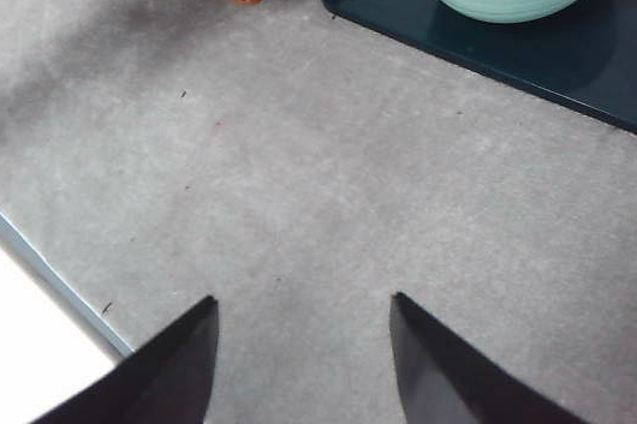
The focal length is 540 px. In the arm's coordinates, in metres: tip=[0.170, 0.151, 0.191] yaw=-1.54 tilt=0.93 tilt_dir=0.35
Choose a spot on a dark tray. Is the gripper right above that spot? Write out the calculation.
Dark tray: at (600, 58)
Where the gripper would land: (433, 399)
Error right in the picture ≈ 0.109 m
Error up in the picture ≈ 0.171 m
Picture right, in the arm's axes = (cos(yaw), sin(yaw)) = (cos(-1.54), sin(-1.54)) = (0.031, -1.000)
Picture up, in the arm's axes = (-sin(yaw), cos(yaw)) = (1.000, 0.031)
Move = error right × picture right + error up × picture up = 0.109 × (0.031, -1.000) + 0.171 × (1.000, 0.031) = (0.174, -0.104) m
Target = tip + move = (0.170, 0.151) + (0.174, -0.104) = (0.344, 0.047) m
Length of the move = √(0.174² + (-0.104)²) = 0.203 m
Lined up (within 0.02 m)? 0.203 ≥ 0.02, so no
